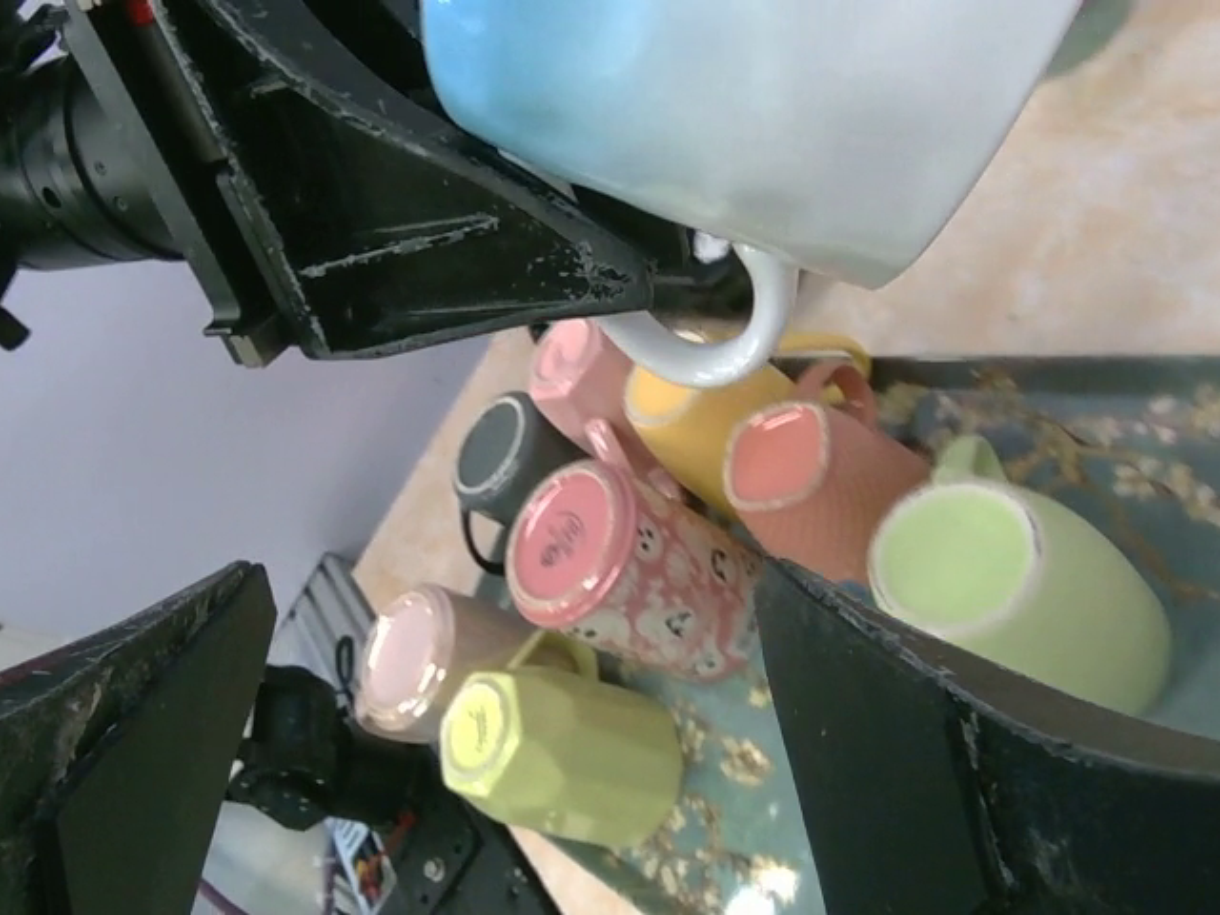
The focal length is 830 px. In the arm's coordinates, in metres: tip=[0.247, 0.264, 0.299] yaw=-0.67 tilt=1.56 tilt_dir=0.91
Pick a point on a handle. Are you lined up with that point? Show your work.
Handle: pixel (687, 363)
Spot straight below the gripper: (1043, 857)
Offset right in the picture ≈ 0.025 m, ignoring height (the point only appears left of the landing spot because of the viewpoint)
Offset up in the picture ≈ 0.060 m
Picture right, in the arm's axes = (cos(yaw), sin(yaw)) = (cos(-0.67), sin(-0.67)) = (0.784, -0.621)
Picture up, in the arm's axes = (-sin(yaw), cos(yaw)) = (0.621, 0.784)
Move = offset right × picture right + offset up × picture up = 0.025 × (0.784, -0.621) + 0.060 × (0.621, 0.784) = (0.057, 0.032) m
Target = tip + move = (0.247, 0.264) + (0.057, 0.032) = (0.304, 0.296) m
Distance to move = √(0.057² + 0.032²) = 0.065 m
Lined up (within 0.02 m)? 0.065 ≥ 0.02, so no
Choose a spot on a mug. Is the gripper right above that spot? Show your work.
Mug: pixel (996, 570)
Spot straight below the gripper: (1043, 857)
Offset right in the picture ≈ 0.043 m, ignoring height (the point only appears left of the landing spot because of the viewpoint)
Offset up in the picture ≈ 0.060 m
Picture right, in the arm's axes = (cos(yaw), sin(yaw)) = (cos(-0.67), sin(-0.67)) = (0.784, -0.621)
Picture up, in the arm's axes = (-sin(yaw), cos(yaw)) = (0.621, 0.784)
Move = offset right × picture right + offset up × picture up = 0.043 × (0.784, -0.621) + 0.060 × (0.621, 0.784) = (0.071, 0.020) m
Target = tip + move = (0.247, 0.264) + (0.071, 0.020) = (0.318, 0.284) m
Distance to move = √(0.071² + 0.020²) = 0.074 m
Lined up (within 0.02 m)? 0.074 ≥ 0.02, so no
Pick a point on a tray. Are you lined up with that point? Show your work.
Tray: pixel (1177, 447)
Spot straight below the gripper: (1043, 857)
Offset right in the picture ≈ 0.105 m
Offset up in the picture ≈ 0.134 m
Picture right, in the arm's axes = (cos(yaw), sin(yaw)) = (cos(-0.67), sin(-0.67)) = (0.784, -0.621)
Picture up, in the arm's axes = (-sin(yaw), cos(yaw)) = (0.621, 0.784)
Move = offset right × picture right + offset up × picture up = 0.105 × (0.784, -0.621) + 0.134 × (0.621, 0.784) = (0.166, 0.040) m
Target = tip + move = (0.247, 0.264) + (0.166, 0.040) = (0.413, 0.304) m
Distance to move = √(0.166² + 0.040²) = 0.171 m
Lined up (within 0.02 m)? 0.171 ≥ 0.02, so no
